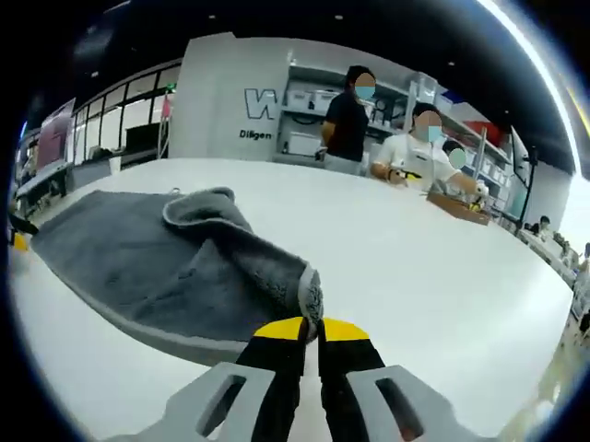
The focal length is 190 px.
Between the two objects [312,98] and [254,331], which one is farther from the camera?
[312,98]

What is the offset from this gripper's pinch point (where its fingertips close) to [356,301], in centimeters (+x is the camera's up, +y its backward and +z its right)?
(-1.9, -6.2, 4.1)

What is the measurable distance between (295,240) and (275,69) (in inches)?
114.30

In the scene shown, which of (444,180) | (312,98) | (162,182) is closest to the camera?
(162,182)

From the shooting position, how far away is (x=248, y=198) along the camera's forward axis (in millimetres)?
433

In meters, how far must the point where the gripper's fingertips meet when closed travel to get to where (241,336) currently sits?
0.067

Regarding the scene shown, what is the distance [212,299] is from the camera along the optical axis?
15.6cm

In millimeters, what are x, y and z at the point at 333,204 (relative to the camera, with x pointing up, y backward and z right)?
(63, -481, 68)

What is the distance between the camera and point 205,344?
0.113 meters

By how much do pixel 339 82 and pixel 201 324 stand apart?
2.722 metres

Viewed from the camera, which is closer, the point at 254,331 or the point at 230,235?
the point at 254,331

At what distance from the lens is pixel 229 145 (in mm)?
2461

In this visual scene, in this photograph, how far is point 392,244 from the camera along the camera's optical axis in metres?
0.328

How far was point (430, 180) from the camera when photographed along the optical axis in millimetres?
1101

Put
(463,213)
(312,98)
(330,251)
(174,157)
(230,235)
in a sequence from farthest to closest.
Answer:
(174,157)
(312,98)
(463,213)
(330,251)
(230,235)

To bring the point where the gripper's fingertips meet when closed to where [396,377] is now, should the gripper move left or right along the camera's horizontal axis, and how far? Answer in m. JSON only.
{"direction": "right", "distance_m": 0.022}

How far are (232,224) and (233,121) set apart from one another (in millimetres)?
2772

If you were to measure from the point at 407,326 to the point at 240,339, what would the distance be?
15.8 centimetres

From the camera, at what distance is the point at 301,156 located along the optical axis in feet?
7.242

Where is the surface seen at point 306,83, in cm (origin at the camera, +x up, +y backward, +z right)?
(199.0, -209.4, 1.0)

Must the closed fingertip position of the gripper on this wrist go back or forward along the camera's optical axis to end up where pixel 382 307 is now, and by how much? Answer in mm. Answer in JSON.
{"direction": "forward", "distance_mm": 58}

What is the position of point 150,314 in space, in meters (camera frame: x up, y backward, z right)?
(-0.074, -0.118, -0.136)

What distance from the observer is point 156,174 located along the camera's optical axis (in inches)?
22.78

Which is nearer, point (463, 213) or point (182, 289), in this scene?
point (182, 289)

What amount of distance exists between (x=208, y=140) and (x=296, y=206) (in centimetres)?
264.2

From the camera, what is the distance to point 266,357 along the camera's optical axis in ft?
0.222

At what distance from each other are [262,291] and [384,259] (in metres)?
0.193
